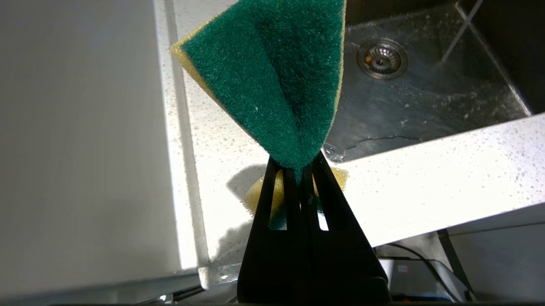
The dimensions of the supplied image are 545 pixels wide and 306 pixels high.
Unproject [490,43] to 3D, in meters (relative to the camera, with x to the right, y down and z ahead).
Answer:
(0.497, -0.261, 0.624)

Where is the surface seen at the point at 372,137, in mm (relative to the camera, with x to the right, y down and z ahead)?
(210, -43, 584)

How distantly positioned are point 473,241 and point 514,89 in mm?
500

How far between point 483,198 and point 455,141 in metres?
0.07

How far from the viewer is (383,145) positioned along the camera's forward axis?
57.6 centimetres

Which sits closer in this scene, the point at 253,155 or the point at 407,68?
the point at 253,155

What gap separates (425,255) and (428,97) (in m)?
0.65

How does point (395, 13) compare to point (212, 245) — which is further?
point (395, 13)

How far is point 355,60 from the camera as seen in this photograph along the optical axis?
66.2 cm

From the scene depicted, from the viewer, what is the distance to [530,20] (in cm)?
52.6

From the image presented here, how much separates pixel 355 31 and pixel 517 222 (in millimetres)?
630

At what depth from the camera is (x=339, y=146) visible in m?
0.59

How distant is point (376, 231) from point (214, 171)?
7.80 inches

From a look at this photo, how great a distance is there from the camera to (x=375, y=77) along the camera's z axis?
0.64 m

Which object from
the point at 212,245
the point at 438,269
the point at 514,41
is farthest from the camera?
the point at 438,269

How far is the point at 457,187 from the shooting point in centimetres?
31.8

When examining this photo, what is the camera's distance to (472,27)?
25.69 inches

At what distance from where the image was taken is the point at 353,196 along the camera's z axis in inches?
12.54

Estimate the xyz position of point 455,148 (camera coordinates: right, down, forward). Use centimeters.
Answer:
(22.1, -1.2, 33.3)

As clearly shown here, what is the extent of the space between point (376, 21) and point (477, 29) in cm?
23.0

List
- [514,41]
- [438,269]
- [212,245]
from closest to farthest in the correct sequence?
[212,245]
[514,41]
[438,269]

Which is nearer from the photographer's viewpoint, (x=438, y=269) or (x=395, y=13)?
(x=395, y=13)

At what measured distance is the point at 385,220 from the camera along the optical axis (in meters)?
0.31
